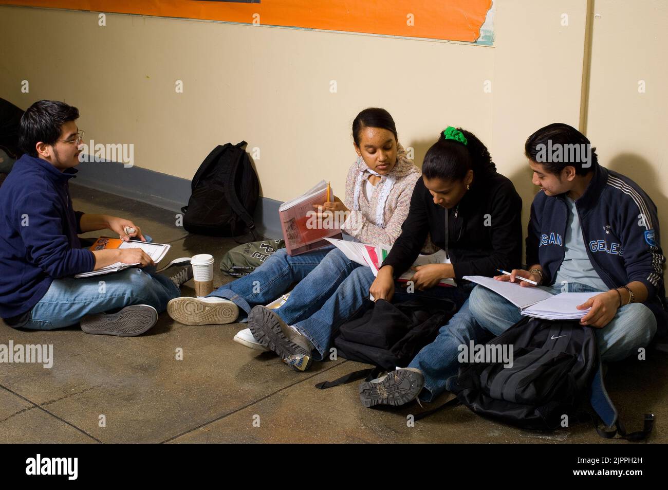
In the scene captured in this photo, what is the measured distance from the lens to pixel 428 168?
115 inches

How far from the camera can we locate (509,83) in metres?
3.25

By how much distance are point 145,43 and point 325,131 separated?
181cm

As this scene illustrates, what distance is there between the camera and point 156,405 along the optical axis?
279cm

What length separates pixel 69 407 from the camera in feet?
9.17

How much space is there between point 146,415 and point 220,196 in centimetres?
232

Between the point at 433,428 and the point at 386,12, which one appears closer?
the point at 433,428

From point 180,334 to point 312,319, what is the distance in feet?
2.30

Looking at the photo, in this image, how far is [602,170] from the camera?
2.78 m

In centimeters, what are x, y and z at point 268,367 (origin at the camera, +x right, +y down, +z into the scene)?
(-28, 53, 308)

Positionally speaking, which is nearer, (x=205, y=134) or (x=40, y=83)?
(x=205, y=134)

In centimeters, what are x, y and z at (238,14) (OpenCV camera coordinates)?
(-61, -147, 455)

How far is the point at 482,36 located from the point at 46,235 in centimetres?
220

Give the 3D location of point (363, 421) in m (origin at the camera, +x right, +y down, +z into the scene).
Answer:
(0.11, 0.65, 2.65)

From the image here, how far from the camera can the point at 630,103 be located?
116 inches

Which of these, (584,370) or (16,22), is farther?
(16,22)

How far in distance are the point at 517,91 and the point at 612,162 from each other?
0.52 meters

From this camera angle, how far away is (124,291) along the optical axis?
11.0 ft

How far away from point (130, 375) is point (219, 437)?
2.16 feet

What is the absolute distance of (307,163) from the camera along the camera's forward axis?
176 inches

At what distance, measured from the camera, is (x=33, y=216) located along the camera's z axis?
316 cm
